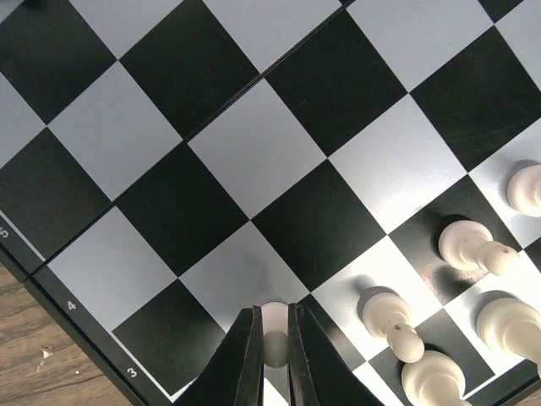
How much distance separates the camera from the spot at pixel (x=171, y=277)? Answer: roughly 11.1 cm
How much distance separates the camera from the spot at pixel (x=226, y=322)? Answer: roughly 11.3 cm
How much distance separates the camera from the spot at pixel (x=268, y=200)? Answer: roughly 10.7 cm
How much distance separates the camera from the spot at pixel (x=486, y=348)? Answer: roughly 11.2 cm
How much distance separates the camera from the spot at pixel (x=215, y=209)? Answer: roughly 10.8 cm
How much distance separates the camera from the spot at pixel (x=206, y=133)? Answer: roughly 10.4 cm
